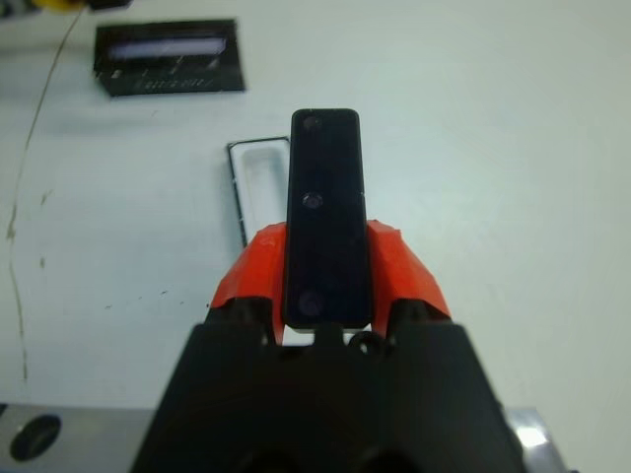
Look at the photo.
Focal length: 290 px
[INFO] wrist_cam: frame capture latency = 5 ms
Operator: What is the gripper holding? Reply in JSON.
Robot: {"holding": "dark rectangular object with small round marks"}
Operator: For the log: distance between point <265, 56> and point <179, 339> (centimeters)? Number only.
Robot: 24.1
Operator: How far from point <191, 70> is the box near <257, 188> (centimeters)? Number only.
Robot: 10.4
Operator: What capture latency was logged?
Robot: The logged capture latency was 5 ms.
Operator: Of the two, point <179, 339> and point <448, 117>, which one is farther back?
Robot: point <448, 117>
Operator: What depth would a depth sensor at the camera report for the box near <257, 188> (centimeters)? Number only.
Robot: 21.1
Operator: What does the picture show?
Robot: A robot-style gripper with red-orange fingers is holding a dark rectangular object over a pale surface with a few items on it.
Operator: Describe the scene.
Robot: A gripper with red-orange fingers holds a dark rectangular object upright above a pale, whitish surface. Behind it lie a white rectangular item with a dark edge and a black device with a narrow display-like strip. A thin, dark crack-like line runs down the left side of the surface, and a grey strip with a dark round spot is at the bottom left.
